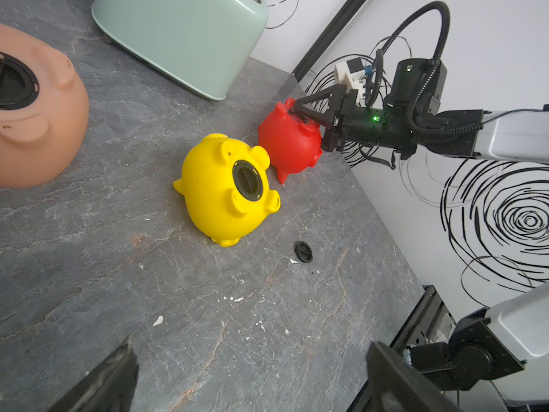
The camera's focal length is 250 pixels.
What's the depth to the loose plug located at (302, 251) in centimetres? From the viewpoint of this photo, the loose plug located at (302, 251) is 42.5 centimeters away.
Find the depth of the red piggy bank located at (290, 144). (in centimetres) The distance between the lens and the red piggy bank located at (290, 144) is 43.5 centimeters.
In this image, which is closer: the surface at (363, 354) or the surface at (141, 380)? Between the surface at (363, 354) and the surface at (141, 380), the lens is nearest to the surface at (141, 380).
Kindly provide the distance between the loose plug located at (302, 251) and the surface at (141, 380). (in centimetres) In the real scene, the loose plug located at (302, 251) and the surface at (141, 380) are separated by 28.0 centimeters, point to point.
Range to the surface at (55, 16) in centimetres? Relative to the camera, the surface at (55, 16) sits at a depth of 32.7 centimeters.
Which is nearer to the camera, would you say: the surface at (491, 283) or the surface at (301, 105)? Of the surface at (491, 283) and the surface at (301, 105), the lower depth value goes to the surface at (301, 105).
